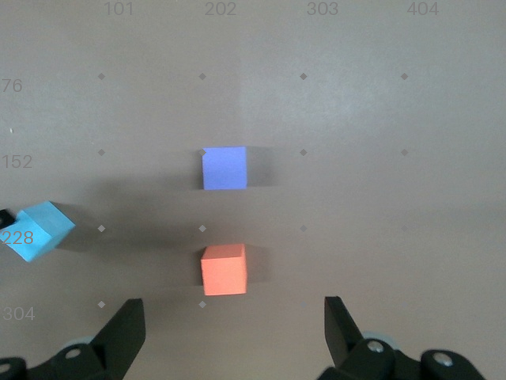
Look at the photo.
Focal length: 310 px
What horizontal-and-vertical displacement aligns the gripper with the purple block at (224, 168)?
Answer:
Left: 1.2 inches / up: 2.4 inches
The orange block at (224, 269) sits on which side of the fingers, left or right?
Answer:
Left
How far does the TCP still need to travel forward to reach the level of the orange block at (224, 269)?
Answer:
11.6 inches
